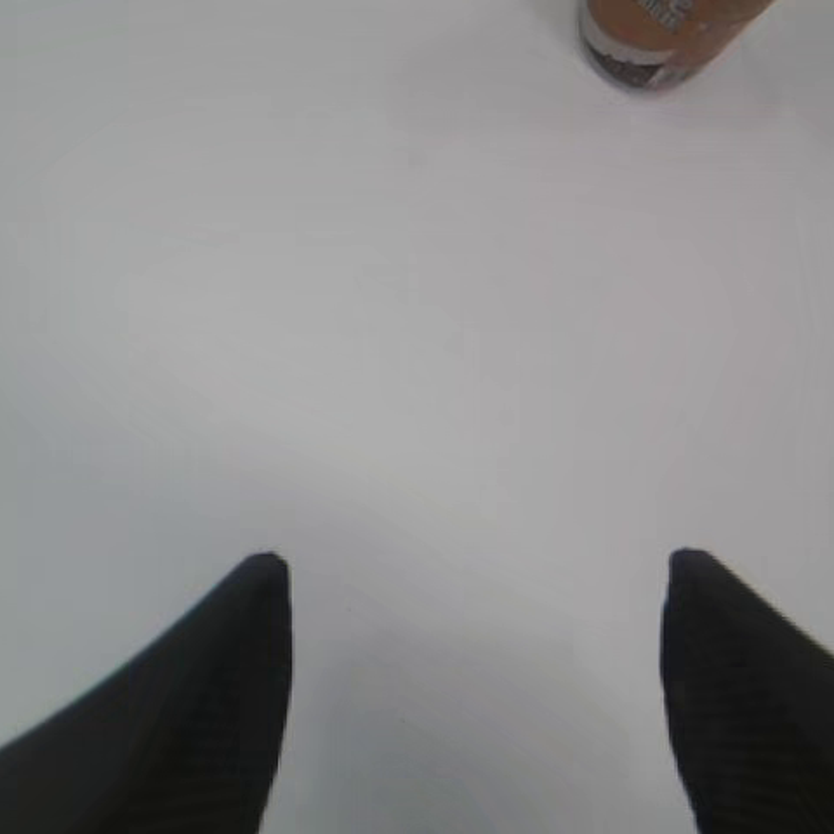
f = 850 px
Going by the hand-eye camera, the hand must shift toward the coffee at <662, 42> up.
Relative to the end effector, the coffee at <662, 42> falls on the right.
